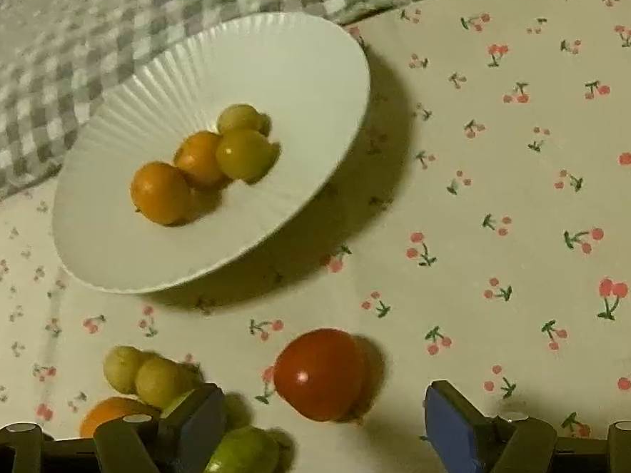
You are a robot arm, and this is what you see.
Q1. Where should a robot be, left or right of the cherry-print cloth @ (x=548, y=225), to pull it away from the side edge of the picture it's nearest?
A1. left

Q2. Which direction, right or left, would a camera pan that heads toward the cherry-print cloth @ (x=548, y=225)?
A2. right

Q3. To look directly at the yellow-green fruit @ (x=160, y=382), should a person sharing the camera's viewpoint turn left or right?
A3. left

